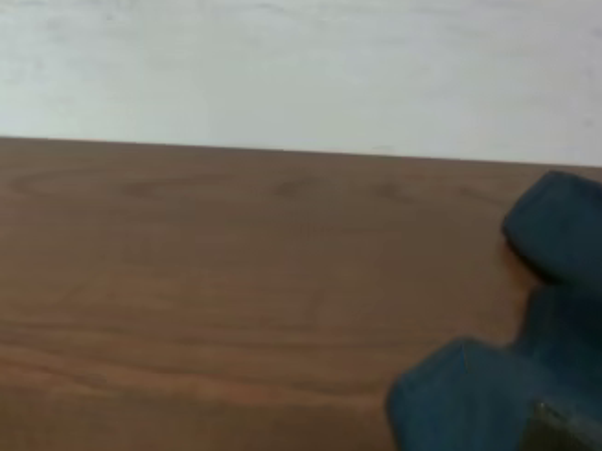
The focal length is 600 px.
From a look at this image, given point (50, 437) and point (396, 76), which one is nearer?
point (50, 437)

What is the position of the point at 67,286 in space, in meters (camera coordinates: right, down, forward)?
(-0.159, 0.041, 0.389)

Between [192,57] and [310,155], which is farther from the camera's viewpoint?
[310,155]

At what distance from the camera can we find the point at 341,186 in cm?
55.1

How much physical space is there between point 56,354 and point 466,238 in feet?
1.050

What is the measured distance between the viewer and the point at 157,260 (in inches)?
16.75

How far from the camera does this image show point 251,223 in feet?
1.581

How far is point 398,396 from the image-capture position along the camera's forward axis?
0.315 metres

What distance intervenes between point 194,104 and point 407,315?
0.305m

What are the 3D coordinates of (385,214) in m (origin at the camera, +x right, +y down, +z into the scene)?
(0.068, -0.009, 0.513)

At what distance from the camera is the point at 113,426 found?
29.5 cm

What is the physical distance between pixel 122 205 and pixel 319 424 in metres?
0.268

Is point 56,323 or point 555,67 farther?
point 555,67

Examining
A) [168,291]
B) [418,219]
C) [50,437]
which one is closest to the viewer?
[50,437]

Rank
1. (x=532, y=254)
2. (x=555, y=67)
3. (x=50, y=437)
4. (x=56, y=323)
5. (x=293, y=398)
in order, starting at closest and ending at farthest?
(x=50, y=437)
(x=293, y=398)
(x=56, y=323)
(x=532, y=254)
(x=555, y=67)

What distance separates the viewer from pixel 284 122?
0.588 m

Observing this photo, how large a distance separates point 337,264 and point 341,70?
21.0 cm

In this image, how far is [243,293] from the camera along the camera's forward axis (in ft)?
1.314

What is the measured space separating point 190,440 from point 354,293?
162 mm

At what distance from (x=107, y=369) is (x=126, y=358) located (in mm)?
13

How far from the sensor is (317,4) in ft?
1.751

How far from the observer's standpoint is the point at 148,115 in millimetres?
582

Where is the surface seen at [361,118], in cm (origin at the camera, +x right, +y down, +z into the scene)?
(5.6, -10.2, 58.7)
